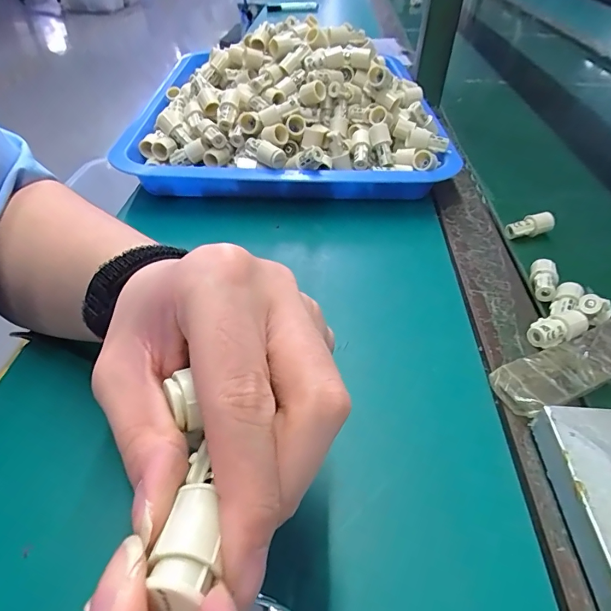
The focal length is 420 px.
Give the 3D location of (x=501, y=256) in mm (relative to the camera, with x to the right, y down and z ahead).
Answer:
(167, -42, 361)

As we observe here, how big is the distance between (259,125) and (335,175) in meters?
0.096

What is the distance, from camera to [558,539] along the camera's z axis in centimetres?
19.9

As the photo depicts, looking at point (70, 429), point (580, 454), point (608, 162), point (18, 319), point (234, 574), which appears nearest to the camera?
point (234, 574)

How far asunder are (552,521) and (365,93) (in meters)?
0.412

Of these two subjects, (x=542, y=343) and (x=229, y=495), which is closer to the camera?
(x=229, y=495)

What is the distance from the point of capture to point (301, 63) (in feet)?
1.442

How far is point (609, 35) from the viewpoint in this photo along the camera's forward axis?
6.917 ft

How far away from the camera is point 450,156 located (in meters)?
0.421

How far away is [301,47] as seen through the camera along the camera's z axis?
44.4 cm

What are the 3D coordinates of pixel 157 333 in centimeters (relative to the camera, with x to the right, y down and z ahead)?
(-4.8, 0.9, 13.8)

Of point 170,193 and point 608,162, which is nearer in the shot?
point 170,193

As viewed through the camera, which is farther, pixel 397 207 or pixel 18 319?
pixel 397 207

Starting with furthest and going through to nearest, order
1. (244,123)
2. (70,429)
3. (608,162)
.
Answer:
(608,162) → (244,123) → (70,429)

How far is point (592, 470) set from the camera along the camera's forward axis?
0.656ft

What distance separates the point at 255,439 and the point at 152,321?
57 millimetres

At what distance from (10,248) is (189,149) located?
0.212 meters

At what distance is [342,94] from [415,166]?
0.107 metres

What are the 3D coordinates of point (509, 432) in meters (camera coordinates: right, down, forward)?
(0.117, 0.073, 0.243)

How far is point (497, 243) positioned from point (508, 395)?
0.171 metres

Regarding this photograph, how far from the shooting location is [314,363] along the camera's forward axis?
123 mm

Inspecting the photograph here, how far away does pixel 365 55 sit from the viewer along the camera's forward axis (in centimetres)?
45.0

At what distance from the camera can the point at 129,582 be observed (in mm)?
88
